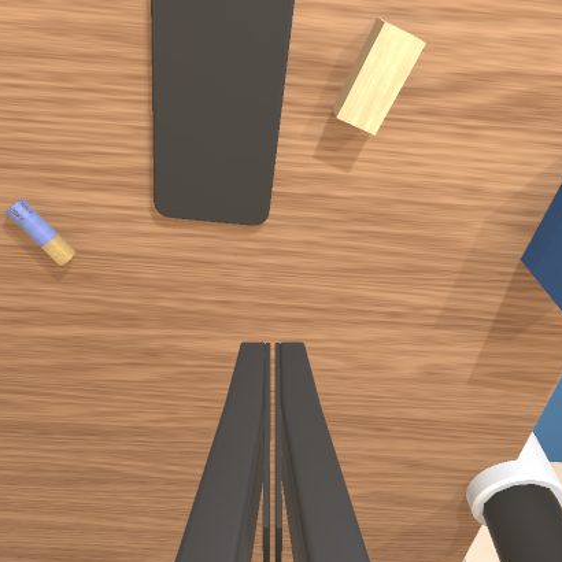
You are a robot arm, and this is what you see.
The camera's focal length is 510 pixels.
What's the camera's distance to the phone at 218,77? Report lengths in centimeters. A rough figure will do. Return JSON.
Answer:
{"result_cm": 29}
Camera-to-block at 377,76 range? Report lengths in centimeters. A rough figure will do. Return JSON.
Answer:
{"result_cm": 28}
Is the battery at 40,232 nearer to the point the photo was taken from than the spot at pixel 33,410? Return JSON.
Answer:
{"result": true}
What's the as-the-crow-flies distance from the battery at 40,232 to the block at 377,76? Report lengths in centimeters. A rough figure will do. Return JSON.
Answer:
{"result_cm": 24}
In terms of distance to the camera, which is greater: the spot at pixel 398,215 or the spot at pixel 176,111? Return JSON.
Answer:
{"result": "spot at pixel 398,215"}
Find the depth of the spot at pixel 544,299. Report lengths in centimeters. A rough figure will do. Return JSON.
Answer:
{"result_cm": 40}
